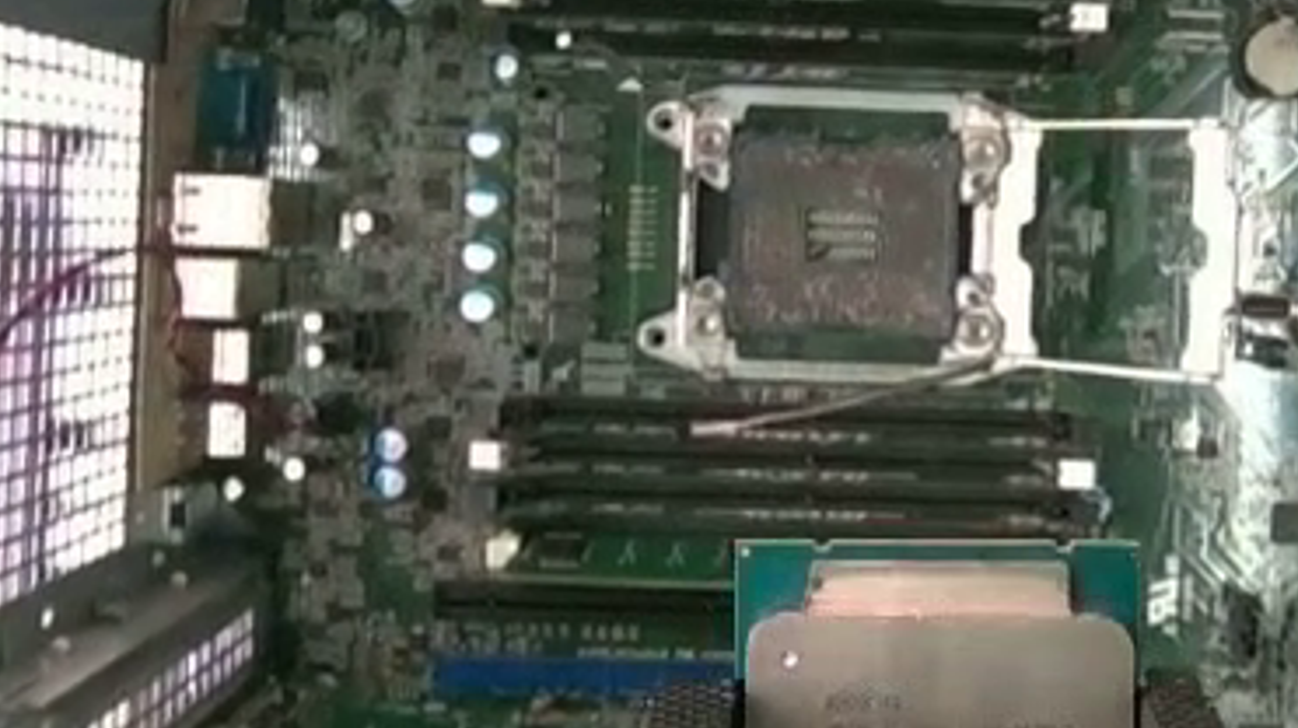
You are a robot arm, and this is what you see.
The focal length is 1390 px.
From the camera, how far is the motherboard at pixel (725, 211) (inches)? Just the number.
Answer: 14.1
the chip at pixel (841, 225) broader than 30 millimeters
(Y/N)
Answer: Y.
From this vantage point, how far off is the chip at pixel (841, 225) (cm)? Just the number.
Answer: 36.0
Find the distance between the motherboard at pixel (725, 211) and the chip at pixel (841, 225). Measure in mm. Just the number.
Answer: 30
